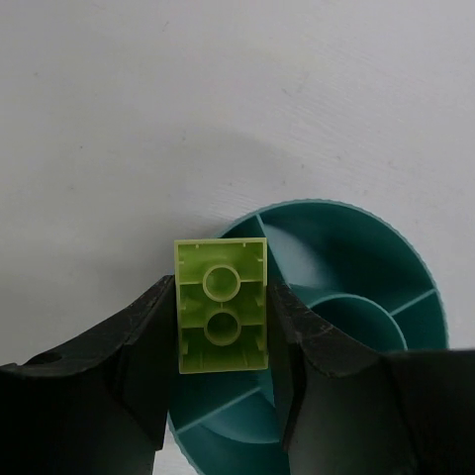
* **gripper tip distance to the lime-green brick at column 222, row 319:** 0.6 inches
